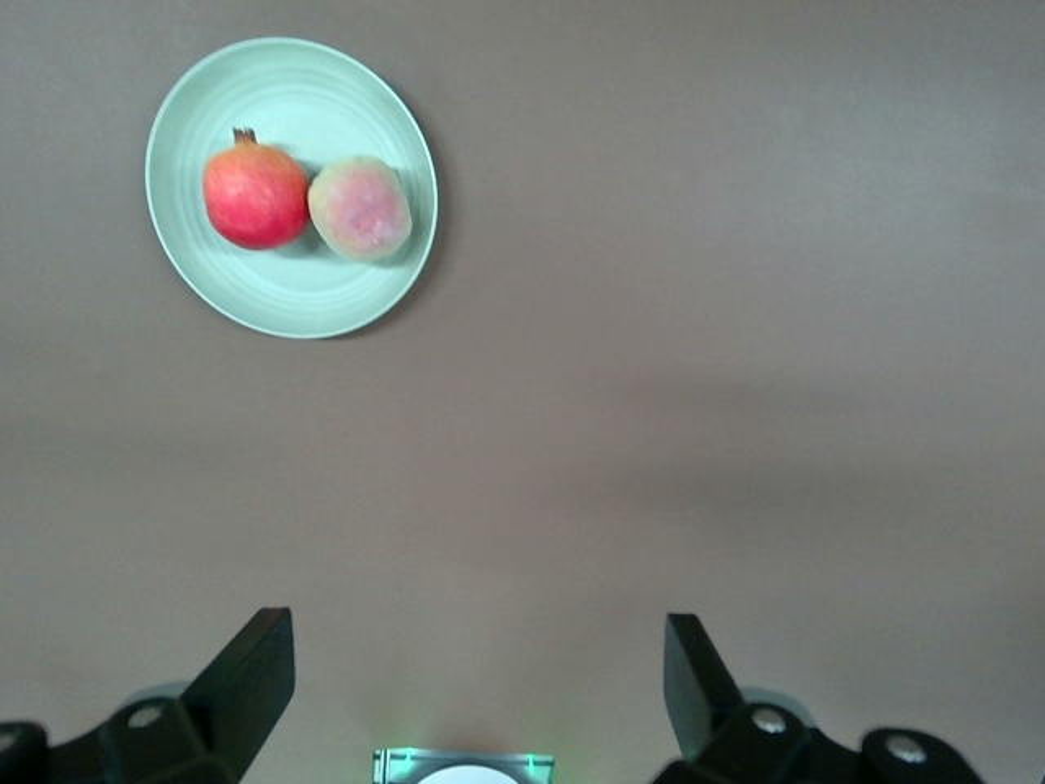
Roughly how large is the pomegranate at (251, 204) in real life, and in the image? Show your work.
Actual span ≈ 7.8 cm
Edge pixels: (229, 240), (283, 153)
Span in the image = √((283 - 229)² + (240 - 153)²) = 102 px
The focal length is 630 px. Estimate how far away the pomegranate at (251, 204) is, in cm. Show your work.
Depth = focal length · actual span / span in the image = 630 · 7.8 / 102 = 48.2 cm
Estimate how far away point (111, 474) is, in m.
0.577
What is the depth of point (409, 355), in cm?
55.9
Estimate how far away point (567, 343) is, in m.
0.562
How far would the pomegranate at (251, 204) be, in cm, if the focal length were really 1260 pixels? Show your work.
Depth = focal length · actual span / span in the image = 1260 · 7.8 / 102 = 96.4 cm
